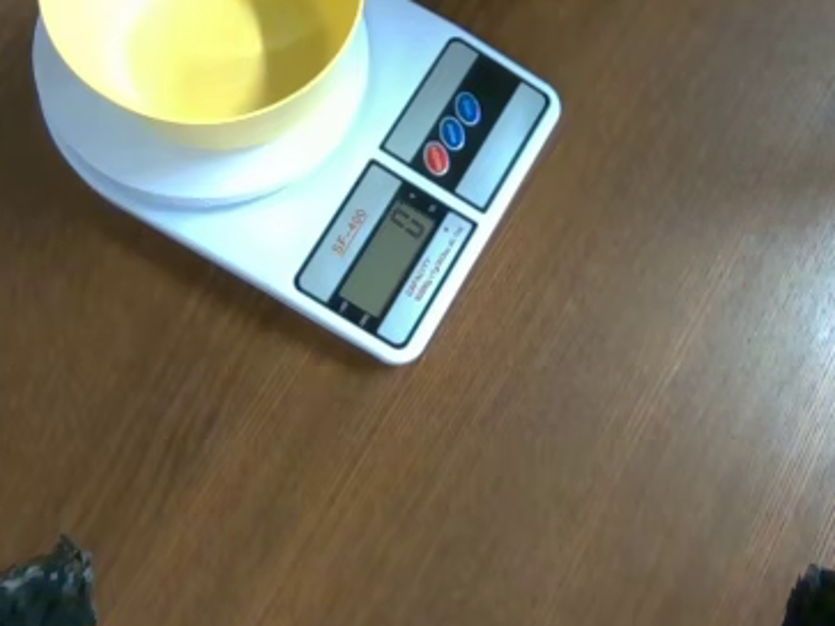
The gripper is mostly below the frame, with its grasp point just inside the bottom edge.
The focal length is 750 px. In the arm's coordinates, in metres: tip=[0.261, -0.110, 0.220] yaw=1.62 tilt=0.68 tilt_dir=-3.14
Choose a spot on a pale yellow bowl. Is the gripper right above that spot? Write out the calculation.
Pale yellow bowl: pixel (201, 14)
Where the gripper would land: (426, 540)
Gap right in the picture ~ -0.099 m
Gap up in the picture ~ 0.217 m
Picture right, in the arm's axes = (cos(yaw), sin(yaw)) = (cos(1.62), sin(1.62)) = (-0.049, 0.999)
Picture up, in the arm's axes = (-sin(yaw), cos(yaw)) = (-0.999, -0.049)
Move = gap right * picture right + gap up * picture up = -0.099 * (-0.049, 0.999) + 0.217 * (-0.999, -0.049) = (-0.212, -0.110) m
Goal = tip + move = (0.261, -0.110) + (-0.212, -0.110) = (0.049, -0.220) m
Length of the move = sqrt((-0.212)**2 + (-0.110)**2) = 0.239 m
Lined up (within 0.02 m)? 0.239 >= 0.02, so no
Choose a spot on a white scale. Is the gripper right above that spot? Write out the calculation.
White scale: pixel (348, 212)
Where the gripper would land: (426, 540)
Gap right in the picture ~ -0.036 m
Gap up in the picture ~ 0.139 m
Picture right, in the arm's axes = (cos(yaw), sin(yaw)) = (cos(1.62), sin(1.62)) = (-0.049, 0.999)
Picture up, in the arm's axes = (-sin(yaw), cos(yaw)) = (-0.999, -0.049)
Move = gap right * picture right + gap up * picture up = -0.036 * (-0.049, 0.999) + 0.139 * (-0.999, -0.049) = (-0.137, -0.043) m
Goal = tip + move = (0.261, -0.110) + (-0.137, -0.043) = (0.124, -0.153) m
Length of the move = sqrt((-0.137)**2 + (-0.043)**2) = 0.144 m
Lined up (within 0.02 m)? 0.144 >= 0.02, so no
